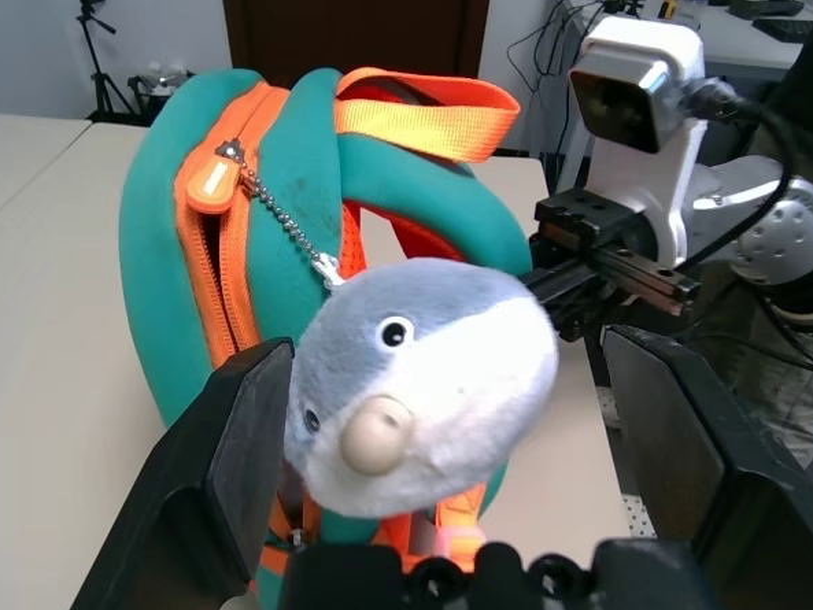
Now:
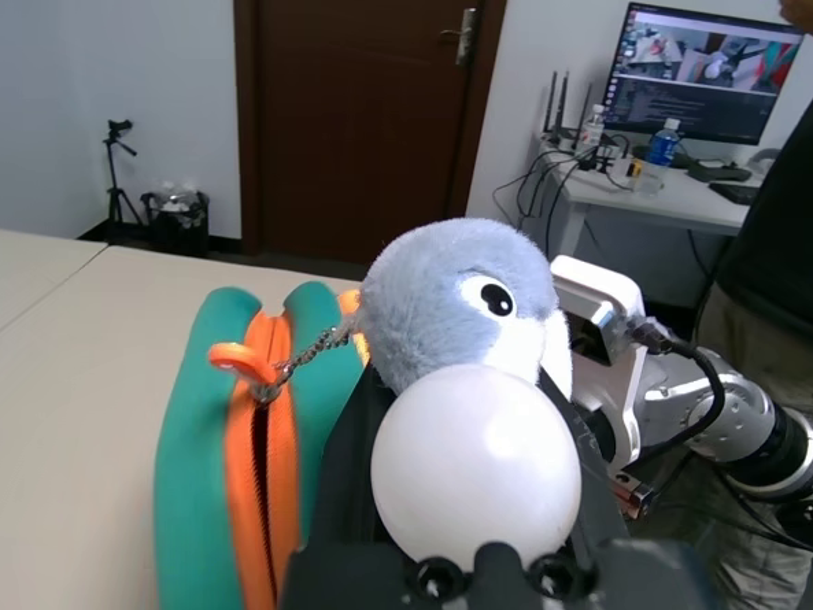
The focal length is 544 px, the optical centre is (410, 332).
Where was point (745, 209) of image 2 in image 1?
[794, 46]
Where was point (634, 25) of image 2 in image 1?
out of view
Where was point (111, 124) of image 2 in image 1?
[83, 0]
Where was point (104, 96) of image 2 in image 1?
out of view
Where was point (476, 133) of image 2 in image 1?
out of view
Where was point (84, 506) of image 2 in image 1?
[107, 379]
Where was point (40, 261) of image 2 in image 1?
[25, 140]
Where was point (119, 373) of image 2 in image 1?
hidden
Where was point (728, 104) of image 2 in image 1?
out of view
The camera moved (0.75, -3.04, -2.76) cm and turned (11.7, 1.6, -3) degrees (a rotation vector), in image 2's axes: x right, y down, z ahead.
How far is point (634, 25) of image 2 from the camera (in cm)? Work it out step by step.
Same point in image 1: out of view, so can't triangulate
Depth ~ 170.8 cm
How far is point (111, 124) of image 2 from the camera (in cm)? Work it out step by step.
Same point in image 1: (83, 0)
Lens distortion: small
Corrected for the turn = (83, 0) rotated by (-11.7, -1.6, 3) degrees = (109, 118)
Disparity in y = 118 - 124 = -6 px, too small to triangulate
Depth ~ 226.1 cm
